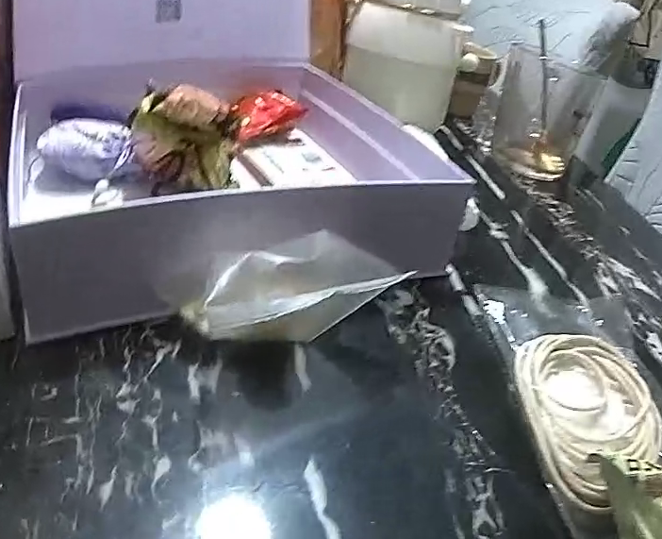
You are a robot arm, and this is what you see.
[INFO] point <586, 294> or point <53, 326> farther away: point <586, 294>
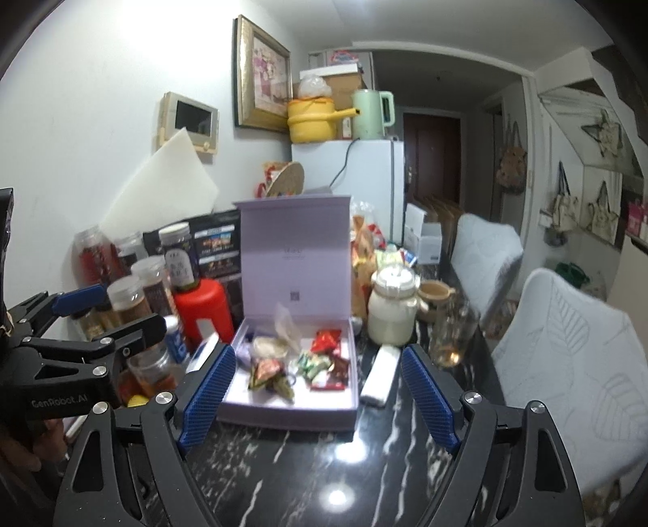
[INFO] point <387, 151> or point <391, 352> farther away: point <387, 151>
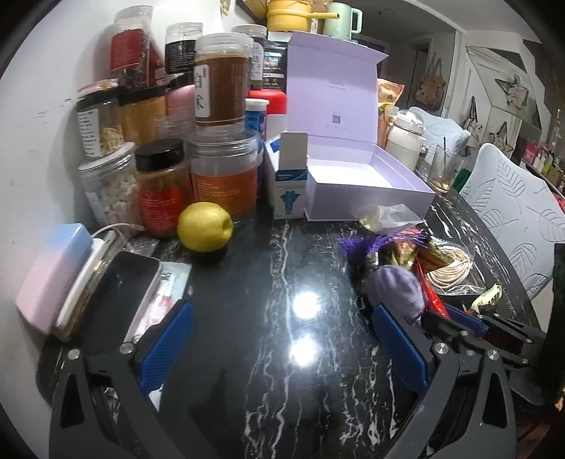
[INFO] point <308, 350> or point <298, 188> farther away: point <298, 188>
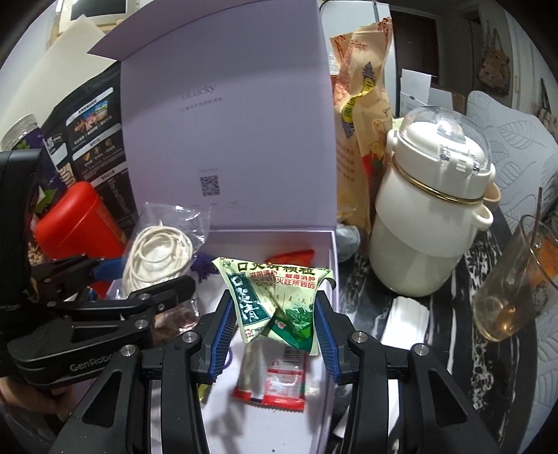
[INFO] point <199, 370> or point <278, 163> farther away: point <278, 163>
